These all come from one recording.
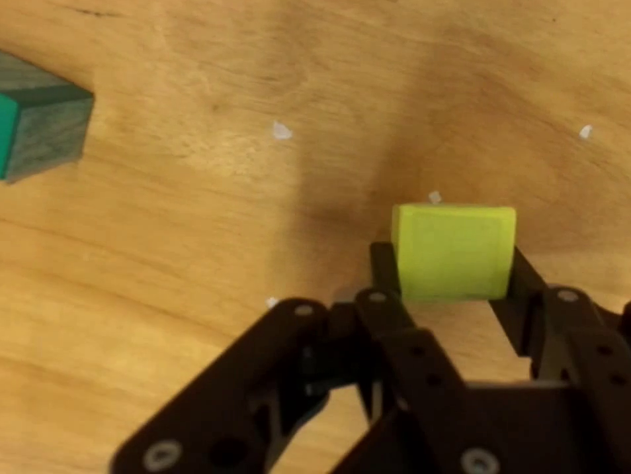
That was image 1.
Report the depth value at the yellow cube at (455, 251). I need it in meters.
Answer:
Looks like 0.150 m.
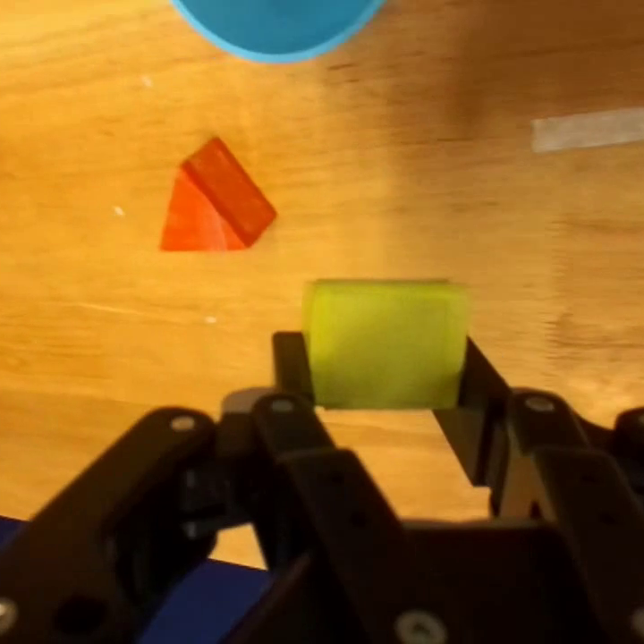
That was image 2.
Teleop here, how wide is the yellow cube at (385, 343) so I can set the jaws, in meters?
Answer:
It's about 0.036 m across.
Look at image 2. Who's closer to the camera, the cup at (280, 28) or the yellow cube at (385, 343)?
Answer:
The yellow cube sits closer.
